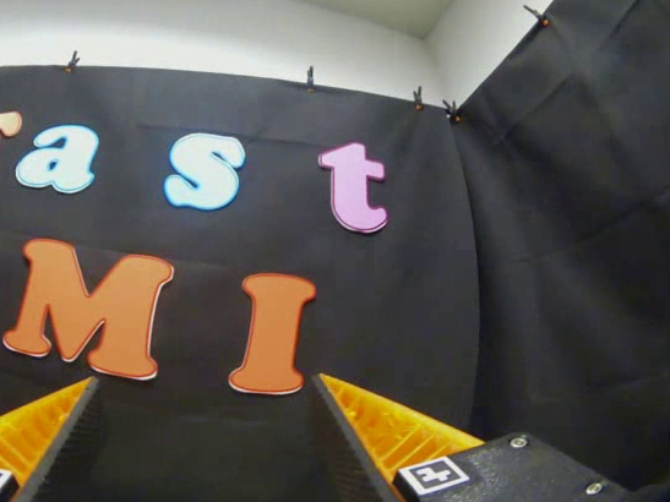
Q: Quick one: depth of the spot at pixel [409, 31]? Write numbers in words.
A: Two hundred ten centimetres
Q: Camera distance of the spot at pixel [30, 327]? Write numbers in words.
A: Seventy centimetres
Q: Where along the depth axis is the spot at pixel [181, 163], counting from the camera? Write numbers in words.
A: Ninety-five centimetres
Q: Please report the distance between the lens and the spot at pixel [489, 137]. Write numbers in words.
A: One hundred eleven centimetres
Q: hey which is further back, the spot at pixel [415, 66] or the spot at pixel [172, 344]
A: The spot at pixel [415, 66]
